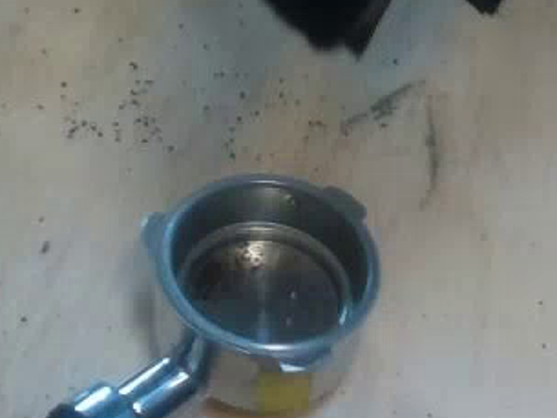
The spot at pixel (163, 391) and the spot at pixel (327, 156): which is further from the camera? the spot at pixel (327, 156)
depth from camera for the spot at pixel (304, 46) approximately 39.5 centimetres
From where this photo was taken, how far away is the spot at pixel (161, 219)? approximately 30.2 centimetres
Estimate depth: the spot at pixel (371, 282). approximately 30.0 centimetres
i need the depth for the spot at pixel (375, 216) approximately 35.6 centimetres
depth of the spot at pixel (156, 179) approximately 35.8 centimetres
